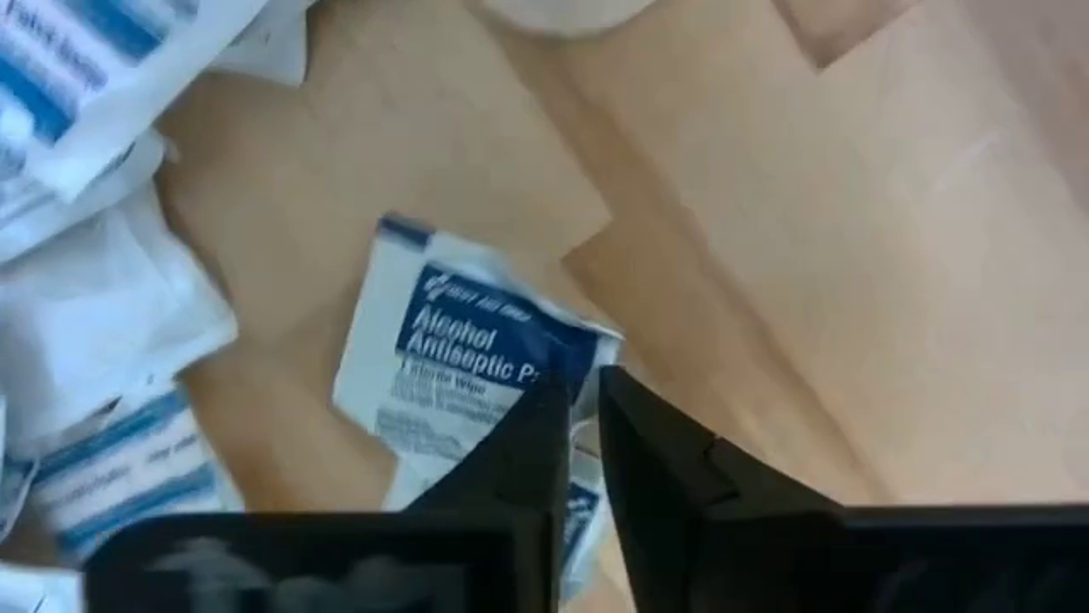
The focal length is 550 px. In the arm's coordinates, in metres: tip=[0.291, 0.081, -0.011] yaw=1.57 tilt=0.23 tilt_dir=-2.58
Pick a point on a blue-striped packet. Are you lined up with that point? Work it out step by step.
Blue-striped packet: at (130, 469)
Going straight down, the gripper lands at: (596, 395)
Offset right in the image ≈ -0.094 m
Offset up in the image ≈ -0.016 m
Image right, in the arm's axes = (cos(yaw), sin(yaw)) = (cos(1.57), sin(1.57)) = (0.001, 1.000)
Image up, in the arm's axes = (-sin(yaw), cos(yaw)) = (-1.000, 0.001)
Move = offset right × image right + offset up × image up = -0.094 × (0.001, 1.000) + (-0.016) × (-1.000, 0.001) = (0.016, -0.094) m
New position = tip + move = (0.291, 0.081) + (0.016, -0.094) = (0.307, -0.013) m
Distance to move = √(0.016² + (-0.094)²) = 0.095 m
Lined up (within 0.02 m)? 0.095 ≥ 0.02, so no
